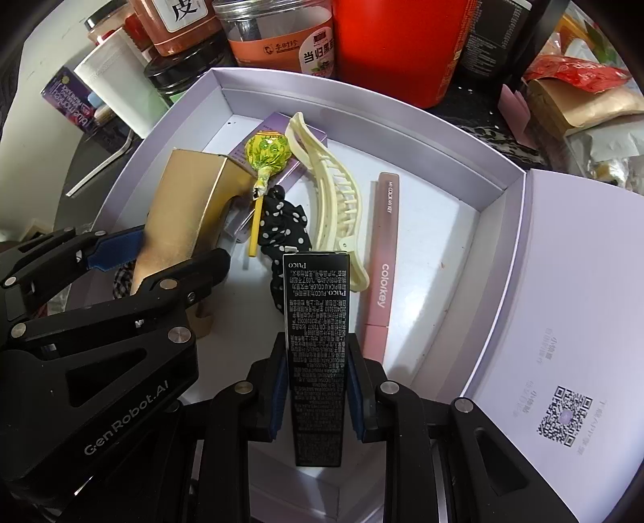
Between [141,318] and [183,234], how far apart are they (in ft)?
0.177

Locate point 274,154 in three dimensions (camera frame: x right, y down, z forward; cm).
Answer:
(-2.3, -6.5, 12.1)

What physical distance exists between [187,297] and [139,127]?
0.744 feet

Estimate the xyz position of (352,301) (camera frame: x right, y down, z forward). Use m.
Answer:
(0.020, 0.015, 0.139)

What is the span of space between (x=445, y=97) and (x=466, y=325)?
0.681 feet

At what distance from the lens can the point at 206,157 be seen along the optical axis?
0.100 metres

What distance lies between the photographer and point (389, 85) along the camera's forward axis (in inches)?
5.47

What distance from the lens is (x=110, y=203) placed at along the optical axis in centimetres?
11.5

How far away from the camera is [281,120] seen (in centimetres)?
15.0

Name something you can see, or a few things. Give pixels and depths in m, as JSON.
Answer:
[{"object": "lollipop", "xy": [267, 155], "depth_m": 0.120}, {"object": "black carton", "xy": [316, 354], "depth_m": 0.098}]

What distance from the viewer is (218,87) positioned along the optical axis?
0.140 meters

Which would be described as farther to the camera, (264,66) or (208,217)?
(264,66)

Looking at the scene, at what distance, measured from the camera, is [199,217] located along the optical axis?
0.102 m

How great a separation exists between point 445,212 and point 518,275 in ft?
0.253

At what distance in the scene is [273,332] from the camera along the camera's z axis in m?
0.141

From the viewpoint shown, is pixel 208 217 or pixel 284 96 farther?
pixel 284 96

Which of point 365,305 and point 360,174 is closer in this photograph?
point 365,305

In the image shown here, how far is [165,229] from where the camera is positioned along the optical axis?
0.106 m
